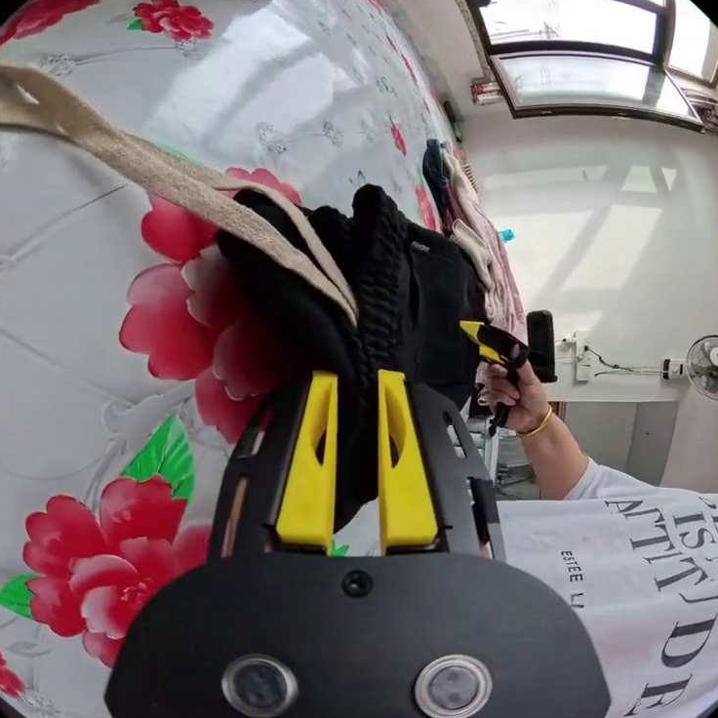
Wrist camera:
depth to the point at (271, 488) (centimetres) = 6.9
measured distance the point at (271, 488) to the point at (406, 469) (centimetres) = 3.9
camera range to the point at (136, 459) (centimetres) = 10.6
